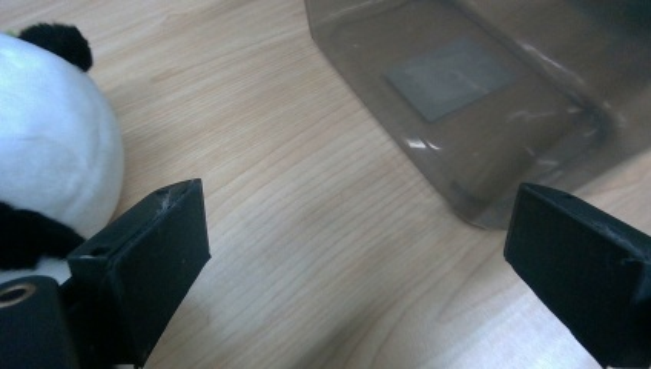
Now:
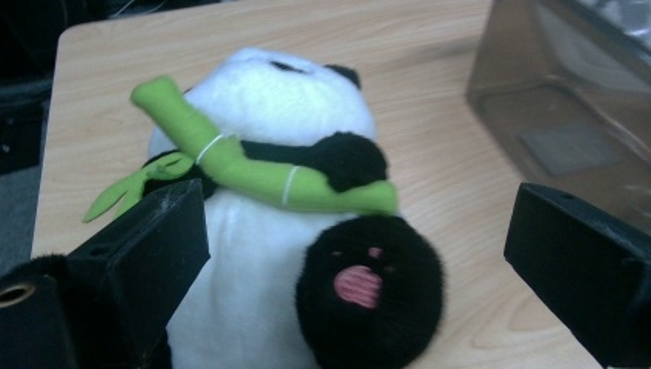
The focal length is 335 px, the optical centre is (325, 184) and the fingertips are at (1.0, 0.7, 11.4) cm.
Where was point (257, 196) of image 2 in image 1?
out of view
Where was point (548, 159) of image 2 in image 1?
[422, 99]
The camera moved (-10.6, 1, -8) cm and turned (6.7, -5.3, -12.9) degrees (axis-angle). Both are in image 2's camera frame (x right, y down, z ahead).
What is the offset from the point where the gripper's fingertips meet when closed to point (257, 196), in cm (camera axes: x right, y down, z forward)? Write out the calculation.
Match in image 1: out of view, so can't triangulate
Depth by eye: about 14.2 cm
Right of the camera = (x - centre x) * depth / focal length = (257 - 325) * 14.2 / 335 = -2.9 cm
Down from the camera = (y - centre y) * depth / focal length = (196 - 184) * 14.2 / 335 = 0.5 cm
Offset = (right, down, depth) - fingertips = (-2.9, 0.5, 14.2) - (1.0, 0.7, 11.4) = (-3.9, -0.2, 2.8) cm
If I closed now, would that point be between the fingertips? no
